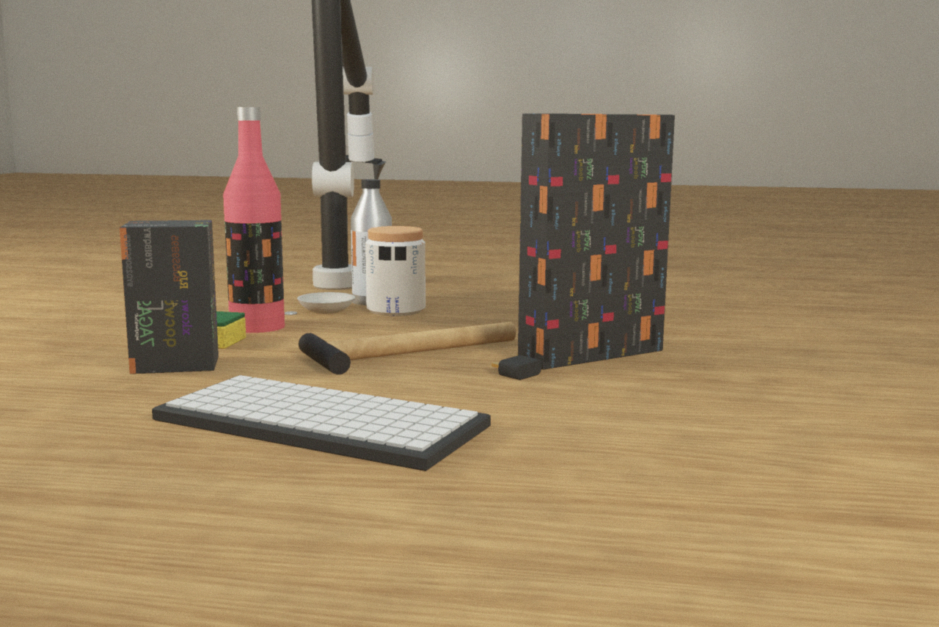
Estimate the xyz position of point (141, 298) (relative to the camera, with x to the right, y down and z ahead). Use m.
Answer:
(-0.369, -0.017, 1.056)

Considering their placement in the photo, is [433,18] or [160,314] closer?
[160,314]

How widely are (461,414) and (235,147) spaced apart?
389.2 cm

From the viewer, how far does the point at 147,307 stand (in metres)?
1.059

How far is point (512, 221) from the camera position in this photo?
267.7cm

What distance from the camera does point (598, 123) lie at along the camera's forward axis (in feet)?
3.540

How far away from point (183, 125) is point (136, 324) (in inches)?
146.41

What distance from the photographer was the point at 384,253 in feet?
4.498

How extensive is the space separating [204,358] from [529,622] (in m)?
0.645

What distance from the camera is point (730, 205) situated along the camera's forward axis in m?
3.231

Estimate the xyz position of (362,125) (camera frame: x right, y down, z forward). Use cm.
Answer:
(-23.4, -41.1, 205.6)

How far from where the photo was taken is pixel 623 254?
113.4 cm

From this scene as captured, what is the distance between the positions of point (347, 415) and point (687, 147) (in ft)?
11.662

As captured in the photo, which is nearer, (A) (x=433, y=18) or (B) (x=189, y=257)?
(B) (x=189, y=257)

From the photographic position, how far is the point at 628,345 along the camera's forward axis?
116.5 cm

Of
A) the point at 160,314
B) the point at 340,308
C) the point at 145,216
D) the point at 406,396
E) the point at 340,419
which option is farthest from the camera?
the point at 145,216

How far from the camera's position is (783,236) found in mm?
2387
